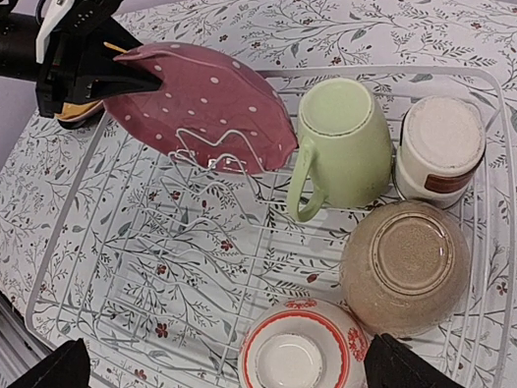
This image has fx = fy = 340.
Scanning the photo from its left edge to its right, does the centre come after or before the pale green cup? before
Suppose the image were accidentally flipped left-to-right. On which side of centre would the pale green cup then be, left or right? left
